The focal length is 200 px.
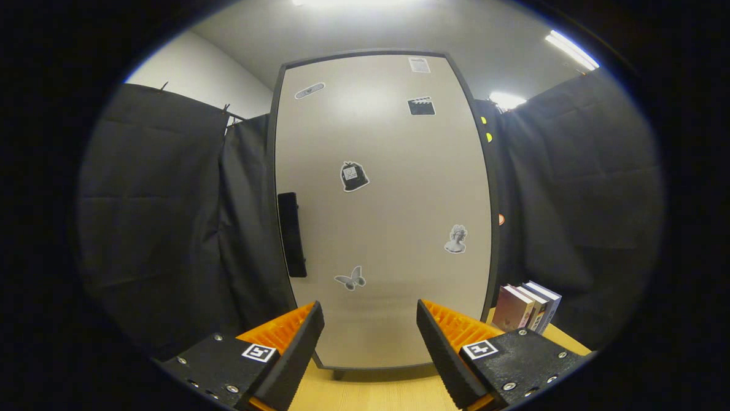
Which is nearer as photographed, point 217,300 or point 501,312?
point 501,312

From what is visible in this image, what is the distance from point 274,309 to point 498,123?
5.893 feet

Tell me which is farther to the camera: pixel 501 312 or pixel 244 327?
pixel 244 327

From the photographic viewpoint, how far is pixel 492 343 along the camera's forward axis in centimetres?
5.4

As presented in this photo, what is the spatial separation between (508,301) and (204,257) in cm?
113.2

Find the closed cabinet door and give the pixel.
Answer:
(382, 210)

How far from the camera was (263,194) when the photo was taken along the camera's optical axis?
0.982m

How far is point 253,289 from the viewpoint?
0.821 m

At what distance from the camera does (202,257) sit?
2.319 ft

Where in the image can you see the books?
[527,307]

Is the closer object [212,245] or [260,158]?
[212,245]

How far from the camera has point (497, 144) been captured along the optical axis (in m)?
0.948

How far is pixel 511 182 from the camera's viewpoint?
892 millimetres

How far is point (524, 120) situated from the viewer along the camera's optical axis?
0.756 meters

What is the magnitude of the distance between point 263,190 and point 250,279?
1.757 feet

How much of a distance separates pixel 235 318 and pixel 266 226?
604mm

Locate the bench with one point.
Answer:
[372, 401]

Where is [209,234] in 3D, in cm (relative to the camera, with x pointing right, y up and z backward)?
(-79.9, -15.0, -79.1)

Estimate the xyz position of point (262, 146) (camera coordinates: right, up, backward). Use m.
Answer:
(-0.623, 0.419, -1.066)

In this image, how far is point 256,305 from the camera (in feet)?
2.633
